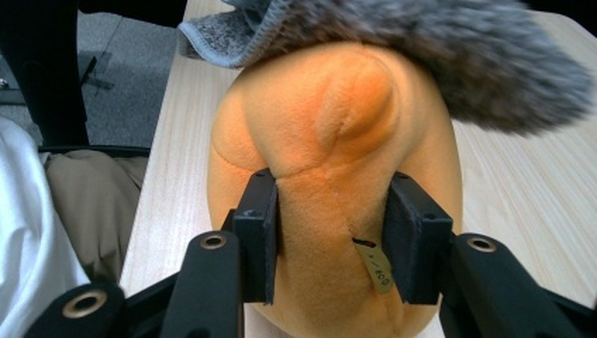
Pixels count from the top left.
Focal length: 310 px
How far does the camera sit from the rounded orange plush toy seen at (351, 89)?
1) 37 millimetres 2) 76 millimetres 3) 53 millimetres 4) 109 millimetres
2
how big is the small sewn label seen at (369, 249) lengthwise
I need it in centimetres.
1.7 centimetres
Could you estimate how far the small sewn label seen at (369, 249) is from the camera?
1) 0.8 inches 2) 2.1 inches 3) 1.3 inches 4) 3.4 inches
4
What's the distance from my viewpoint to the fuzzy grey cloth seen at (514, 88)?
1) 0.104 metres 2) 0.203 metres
1
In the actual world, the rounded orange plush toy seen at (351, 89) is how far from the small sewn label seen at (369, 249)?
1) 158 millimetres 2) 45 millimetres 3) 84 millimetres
2
